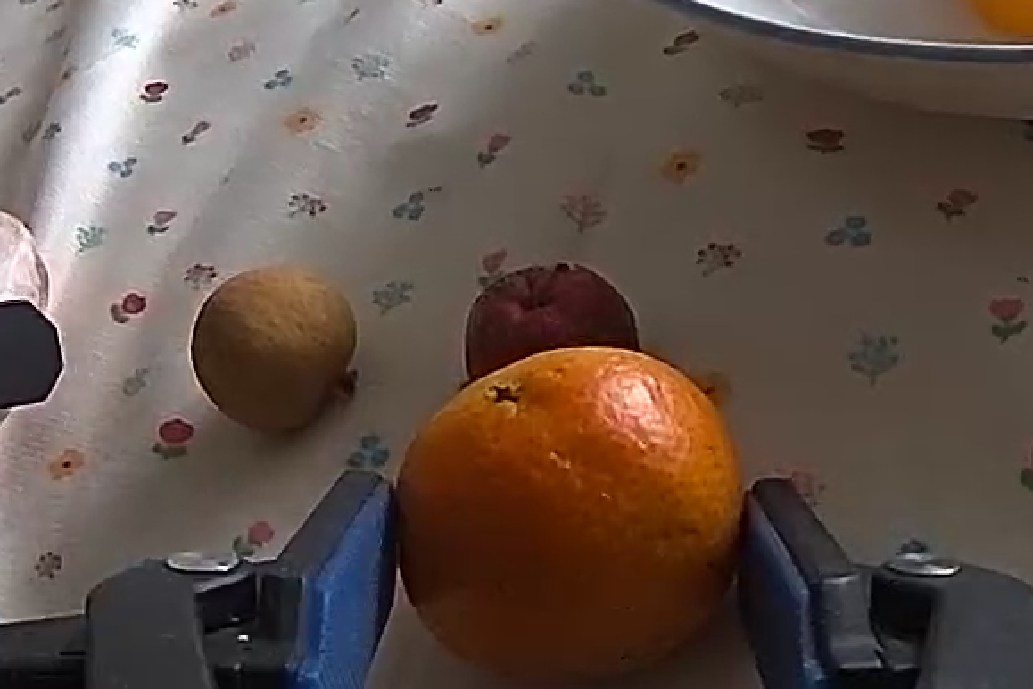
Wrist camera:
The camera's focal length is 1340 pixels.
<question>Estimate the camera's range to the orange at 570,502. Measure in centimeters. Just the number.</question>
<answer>12.5</answer>
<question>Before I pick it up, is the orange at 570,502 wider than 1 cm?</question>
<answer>yes</answer>
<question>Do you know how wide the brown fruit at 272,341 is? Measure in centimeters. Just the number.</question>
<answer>2.7</answer>
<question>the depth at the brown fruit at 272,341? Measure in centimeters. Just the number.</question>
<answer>20.6</answer>
